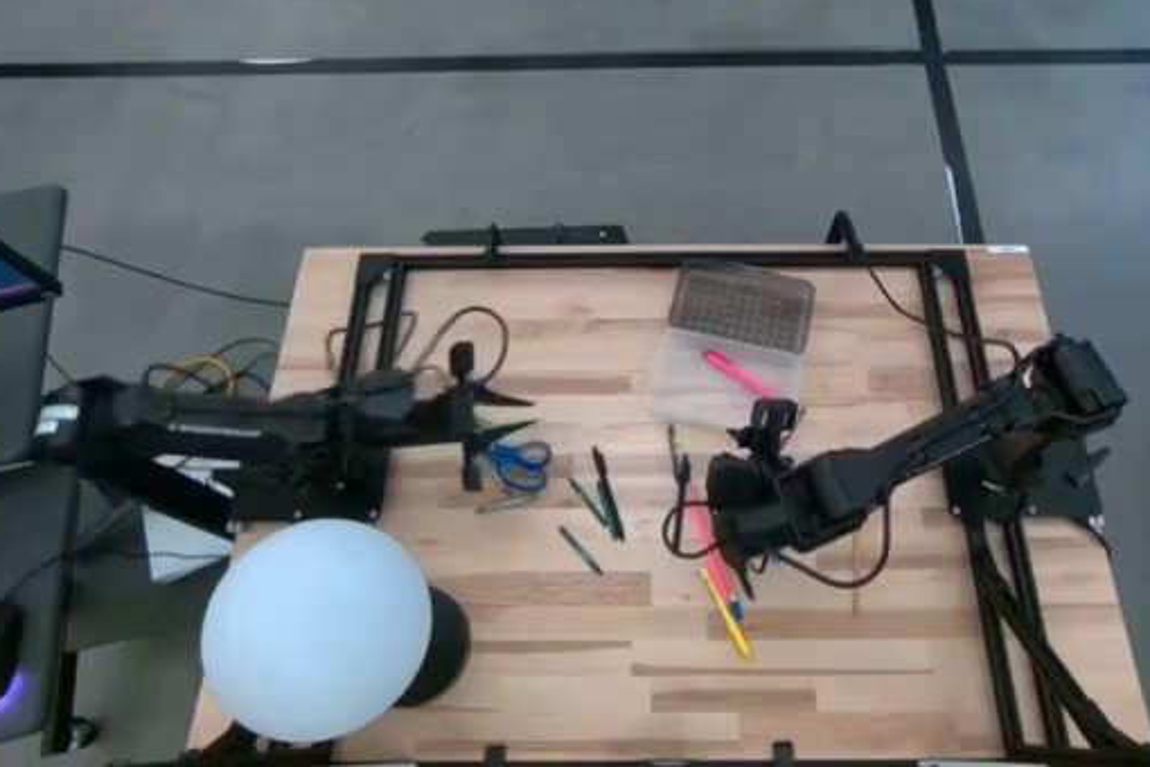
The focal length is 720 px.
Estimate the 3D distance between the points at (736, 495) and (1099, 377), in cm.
38.1
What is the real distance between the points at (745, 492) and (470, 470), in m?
0.328
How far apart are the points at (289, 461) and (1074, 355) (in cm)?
87.7
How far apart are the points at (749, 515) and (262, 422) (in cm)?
54.5
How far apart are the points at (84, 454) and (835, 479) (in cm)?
78.0
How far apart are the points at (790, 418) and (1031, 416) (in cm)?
27.3
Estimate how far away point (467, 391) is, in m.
0.888
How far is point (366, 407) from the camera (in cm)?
76.9
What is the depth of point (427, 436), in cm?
85.4
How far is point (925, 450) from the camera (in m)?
0.678
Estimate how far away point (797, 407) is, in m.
0.847
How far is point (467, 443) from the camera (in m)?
0.890
